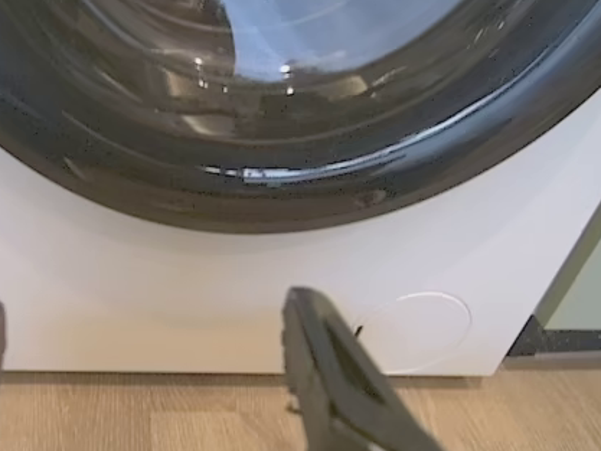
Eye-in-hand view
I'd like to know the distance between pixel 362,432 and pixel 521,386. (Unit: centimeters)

Approx. 76.6cm.

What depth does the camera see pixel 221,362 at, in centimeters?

Approx. 65.7cm.

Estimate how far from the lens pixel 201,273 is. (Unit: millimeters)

Approx. 574mm.

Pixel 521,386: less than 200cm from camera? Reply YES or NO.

YES.

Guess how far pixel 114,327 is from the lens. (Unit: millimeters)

Approx. 598mm.

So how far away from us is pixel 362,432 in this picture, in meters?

Approx. 0.079m.

